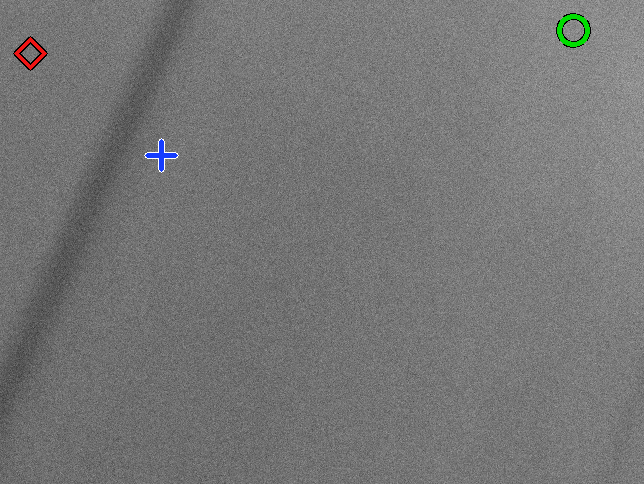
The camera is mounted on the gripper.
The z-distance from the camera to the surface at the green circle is 38 centimeters.
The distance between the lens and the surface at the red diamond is 24 centimeters.
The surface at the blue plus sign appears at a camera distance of 27 centimeters.
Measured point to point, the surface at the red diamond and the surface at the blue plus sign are 4 centimeters apart.
